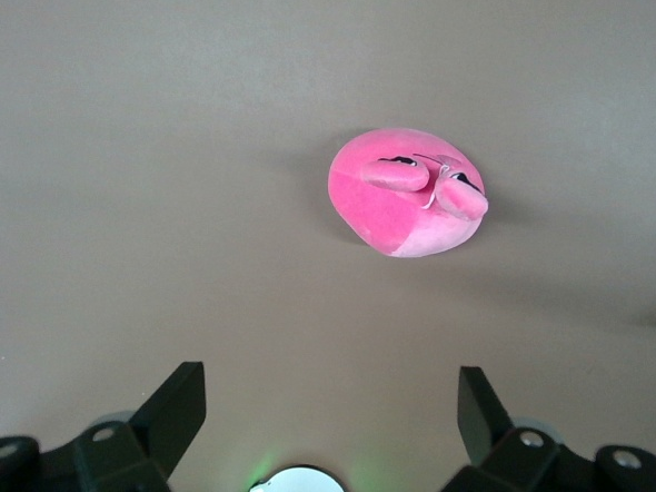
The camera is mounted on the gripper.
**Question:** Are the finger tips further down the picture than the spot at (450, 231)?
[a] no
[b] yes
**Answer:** b

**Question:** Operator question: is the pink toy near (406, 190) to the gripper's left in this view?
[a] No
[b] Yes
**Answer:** a

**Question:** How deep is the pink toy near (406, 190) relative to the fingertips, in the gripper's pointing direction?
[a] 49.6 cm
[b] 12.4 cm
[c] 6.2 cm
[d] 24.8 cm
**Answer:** d

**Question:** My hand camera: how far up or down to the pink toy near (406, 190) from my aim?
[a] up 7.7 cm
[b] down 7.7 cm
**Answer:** a

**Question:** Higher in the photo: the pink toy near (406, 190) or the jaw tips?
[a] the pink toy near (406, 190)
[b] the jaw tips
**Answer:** a

